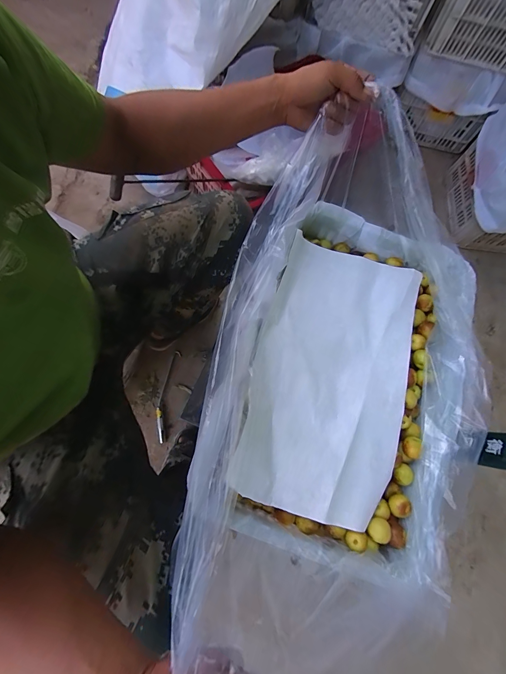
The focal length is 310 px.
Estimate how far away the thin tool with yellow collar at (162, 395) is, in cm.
92.5
